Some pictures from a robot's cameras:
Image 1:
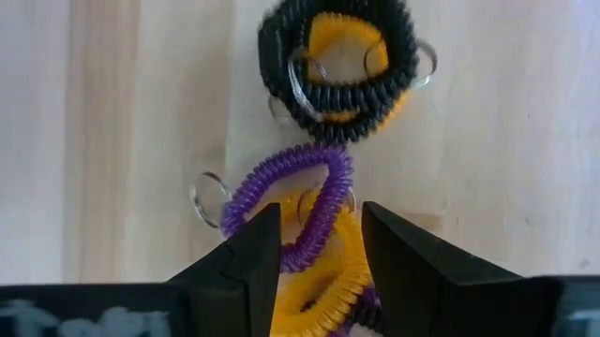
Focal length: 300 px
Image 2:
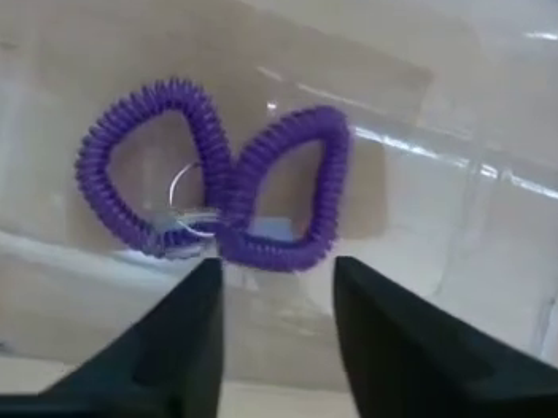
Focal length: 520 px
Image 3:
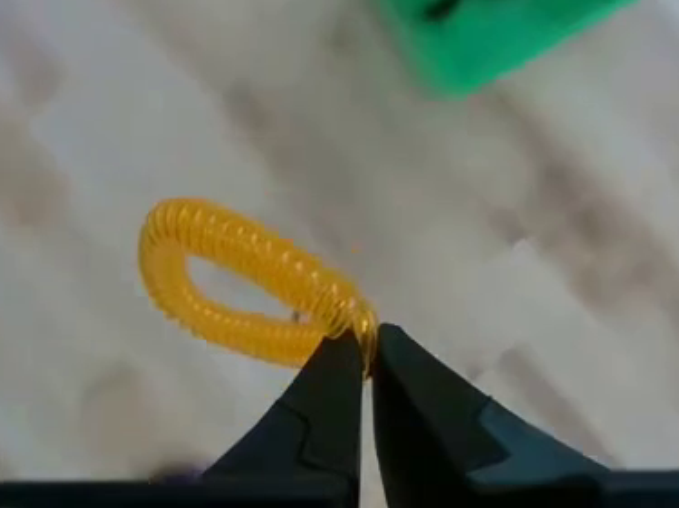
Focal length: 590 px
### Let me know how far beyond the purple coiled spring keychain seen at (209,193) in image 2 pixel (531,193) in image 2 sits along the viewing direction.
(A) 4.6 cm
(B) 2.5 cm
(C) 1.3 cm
B

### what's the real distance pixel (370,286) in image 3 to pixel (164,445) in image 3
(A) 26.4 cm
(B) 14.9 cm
B

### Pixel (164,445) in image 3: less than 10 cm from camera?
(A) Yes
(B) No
B

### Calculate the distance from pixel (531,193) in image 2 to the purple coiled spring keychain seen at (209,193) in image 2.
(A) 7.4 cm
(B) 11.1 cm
B

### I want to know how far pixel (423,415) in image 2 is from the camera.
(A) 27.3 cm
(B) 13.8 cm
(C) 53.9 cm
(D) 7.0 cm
D

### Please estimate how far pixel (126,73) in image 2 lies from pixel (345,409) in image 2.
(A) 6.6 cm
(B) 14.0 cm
B

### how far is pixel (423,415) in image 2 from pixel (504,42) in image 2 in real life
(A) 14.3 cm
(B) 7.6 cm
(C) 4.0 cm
A

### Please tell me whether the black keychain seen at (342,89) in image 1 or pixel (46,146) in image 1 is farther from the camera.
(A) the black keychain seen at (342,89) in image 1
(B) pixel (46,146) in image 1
B

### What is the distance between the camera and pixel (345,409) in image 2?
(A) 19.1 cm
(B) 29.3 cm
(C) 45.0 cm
A

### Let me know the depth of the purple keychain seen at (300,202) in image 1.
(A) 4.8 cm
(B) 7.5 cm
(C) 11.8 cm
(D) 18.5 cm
C

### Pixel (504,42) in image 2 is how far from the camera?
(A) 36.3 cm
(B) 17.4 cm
B

